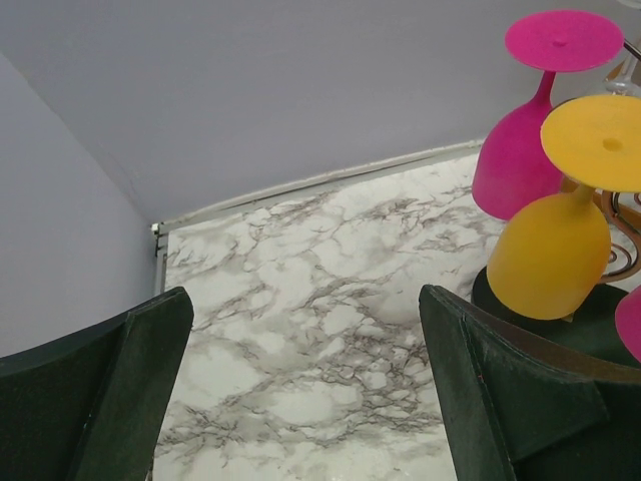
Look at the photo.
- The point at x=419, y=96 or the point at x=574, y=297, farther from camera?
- It's the point at x=419, y=96.
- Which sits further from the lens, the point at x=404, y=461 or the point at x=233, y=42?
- The point at x=233, y=42 is farther.
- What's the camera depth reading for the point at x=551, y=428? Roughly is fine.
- 66 mm, roughly.
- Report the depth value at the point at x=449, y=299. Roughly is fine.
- Roughly 124 mm from the viewpoint.
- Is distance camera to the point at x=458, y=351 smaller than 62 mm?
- no
